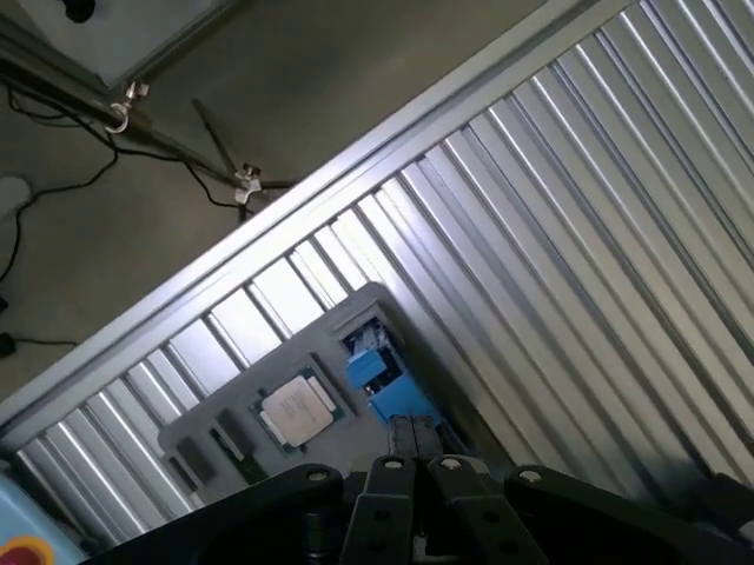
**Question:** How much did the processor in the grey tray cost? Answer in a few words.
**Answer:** Can't tell from the photo.

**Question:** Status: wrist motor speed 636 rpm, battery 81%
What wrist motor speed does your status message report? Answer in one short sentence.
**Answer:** The wrist motor speed is 636 rpm.

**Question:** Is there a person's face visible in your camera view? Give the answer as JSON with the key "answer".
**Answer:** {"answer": "no"}

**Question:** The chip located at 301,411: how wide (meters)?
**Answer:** 0.047

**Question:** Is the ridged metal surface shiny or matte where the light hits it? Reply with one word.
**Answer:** Shiny

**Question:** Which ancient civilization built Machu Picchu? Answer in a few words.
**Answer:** The Inca civilization.

